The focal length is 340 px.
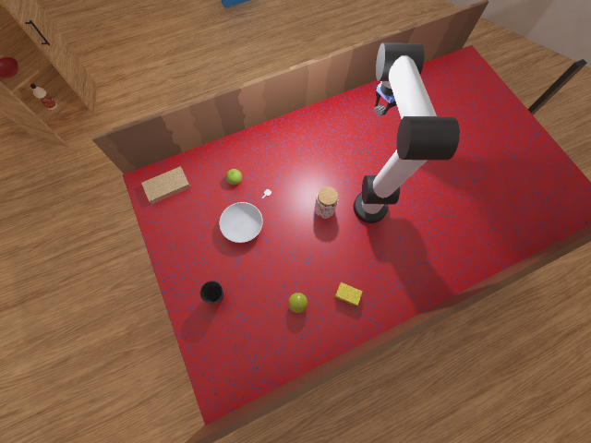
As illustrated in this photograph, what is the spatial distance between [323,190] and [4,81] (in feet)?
6.886

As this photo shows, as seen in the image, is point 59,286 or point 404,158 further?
point 59,286

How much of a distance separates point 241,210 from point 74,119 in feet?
5.578

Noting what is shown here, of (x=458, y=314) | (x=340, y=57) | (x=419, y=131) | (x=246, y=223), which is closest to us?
(x=419, y=131)

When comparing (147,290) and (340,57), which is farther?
(147,290)

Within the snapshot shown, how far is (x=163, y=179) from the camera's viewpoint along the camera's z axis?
141.4cm

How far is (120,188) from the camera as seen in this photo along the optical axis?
83.24 inches

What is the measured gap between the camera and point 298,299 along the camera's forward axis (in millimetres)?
1215

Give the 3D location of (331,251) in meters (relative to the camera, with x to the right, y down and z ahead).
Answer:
(0.146, 0.120, 1.351)

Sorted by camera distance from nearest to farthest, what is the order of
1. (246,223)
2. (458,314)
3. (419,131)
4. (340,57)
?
(419,131) < (246,223) < (340,57) < (458,314)

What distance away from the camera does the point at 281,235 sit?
1.370 m

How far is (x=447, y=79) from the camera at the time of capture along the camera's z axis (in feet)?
5.516

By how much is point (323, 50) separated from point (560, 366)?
2521mm

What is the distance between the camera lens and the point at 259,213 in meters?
1.353

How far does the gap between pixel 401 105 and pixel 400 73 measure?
114 millimetres

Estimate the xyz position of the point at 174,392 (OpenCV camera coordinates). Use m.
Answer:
(-0.618, 0.872, 1.713)

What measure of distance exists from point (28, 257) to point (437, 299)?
7.188 feet

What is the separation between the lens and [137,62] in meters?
2.484

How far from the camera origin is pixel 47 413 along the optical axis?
166.9 centimetres

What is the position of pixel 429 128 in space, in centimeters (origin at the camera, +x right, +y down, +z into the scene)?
(31.4, -21.7, 78.6)

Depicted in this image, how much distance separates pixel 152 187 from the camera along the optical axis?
1399mm

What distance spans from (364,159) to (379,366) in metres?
1.090
